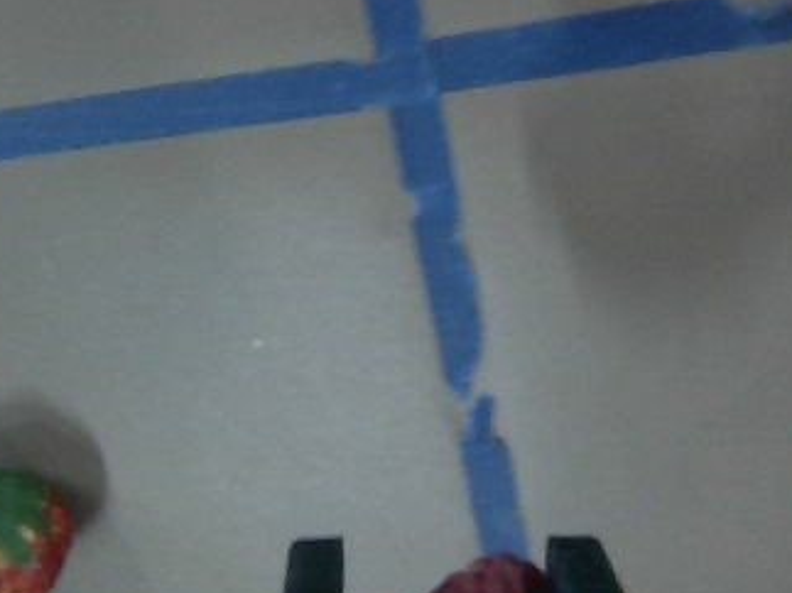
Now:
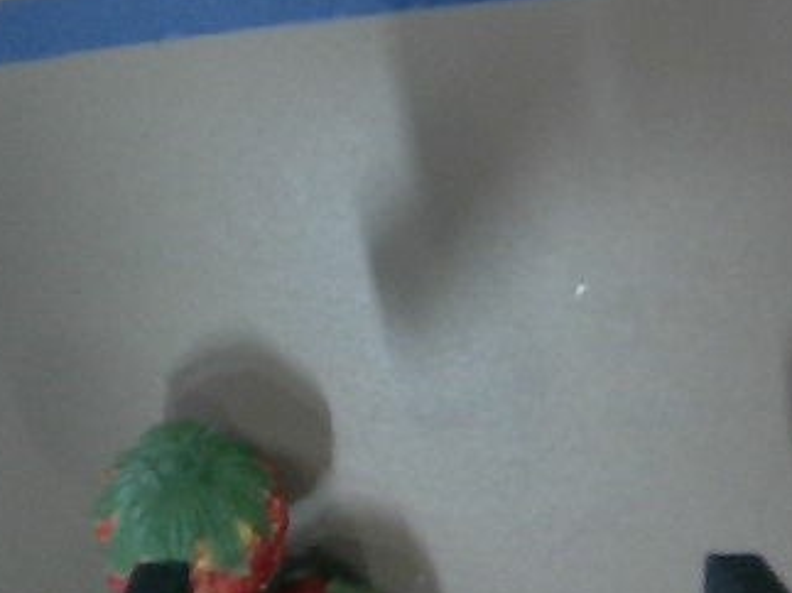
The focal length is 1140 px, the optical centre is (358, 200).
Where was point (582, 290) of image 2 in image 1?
[260, 344]
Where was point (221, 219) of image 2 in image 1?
out of view
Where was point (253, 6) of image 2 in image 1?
[1, 146]
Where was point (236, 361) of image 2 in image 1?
[21, 410]
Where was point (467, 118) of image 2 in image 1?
[161, 222]
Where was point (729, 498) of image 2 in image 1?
[385, 492]
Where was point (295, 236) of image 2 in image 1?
[52, 313]
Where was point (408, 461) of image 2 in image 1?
[156, 480]
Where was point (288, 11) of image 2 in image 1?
[25, 149]
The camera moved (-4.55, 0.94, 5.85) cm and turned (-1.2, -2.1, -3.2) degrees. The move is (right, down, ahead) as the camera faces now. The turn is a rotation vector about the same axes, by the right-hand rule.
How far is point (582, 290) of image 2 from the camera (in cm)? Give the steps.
Same point in image 1: (260, 344)
Lens distortion: small
With the camera's turn undone = (260, 344) rotated by (1.2, 2.1, 3.2) degrees = (295, 315)
Shift in x = 295 - 582 = -287 px
Pixels from centre = 295 - 358 = -63 px
Depth = (focal length * move right - pixels from centre * move ahead) / shift = (1140 * (-4.55) - (-63) * 5.85) / (-287) = (-5187 - (-368.55)) / (-287) = -4818.45 / (-287) = 16.8 cm
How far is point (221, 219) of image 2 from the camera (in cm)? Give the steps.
Same point in image 1: out of view, so can't triangulate
Depth: about 18.0 cm
